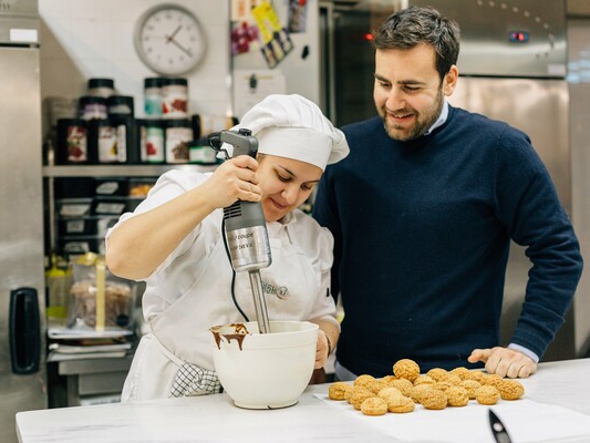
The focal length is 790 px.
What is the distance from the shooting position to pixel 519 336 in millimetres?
1767

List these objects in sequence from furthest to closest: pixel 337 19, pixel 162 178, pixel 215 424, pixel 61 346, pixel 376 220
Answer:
1. pixel 337 19
2. pixel 61 346
3. pixel 376 220
4. pixel 162 178
5. pixel 215 424

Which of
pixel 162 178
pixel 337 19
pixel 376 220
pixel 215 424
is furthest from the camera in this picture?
pixel 337 19

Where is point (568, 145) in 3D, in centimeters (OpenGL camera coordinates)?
(112, 31, -325)

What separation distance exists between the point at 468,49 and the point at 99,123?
4.84 feet

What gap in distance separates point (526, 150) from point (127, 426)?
3.76 ft

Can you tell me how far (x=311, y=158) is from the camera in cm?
162

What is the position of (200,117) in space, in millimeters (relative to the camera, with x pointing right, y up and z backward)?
(-387, 426, -3275)

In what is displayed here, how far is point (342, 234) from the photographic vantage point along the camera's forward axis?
6.66 feet

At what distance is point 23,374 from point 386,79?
1.67 meters

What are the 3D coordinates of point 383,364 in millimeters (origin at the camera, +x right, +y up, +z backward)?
(214, -347, -1919)

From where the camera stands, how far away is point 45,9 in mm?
3342

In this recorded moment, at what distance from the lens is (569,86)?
139 inches

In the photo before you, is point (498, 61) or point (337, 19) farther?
point (337, 19)

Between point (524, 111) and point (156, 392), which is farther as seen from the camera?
point (524, 111)

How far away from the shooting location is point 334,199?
2.06 meters

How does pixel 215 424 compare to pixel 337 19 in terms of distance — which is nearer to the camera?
pixel 215 424

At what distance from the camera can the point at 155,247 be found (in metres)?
1.42

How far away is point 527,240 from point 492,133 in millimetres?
275

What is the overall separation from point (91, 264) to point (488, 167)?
1626 mm

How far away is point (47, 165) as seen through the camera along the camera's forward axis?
120 inches

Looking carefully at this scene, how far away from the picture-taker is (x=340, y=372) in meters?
2.04

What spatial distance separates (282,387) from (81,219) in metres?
2.09
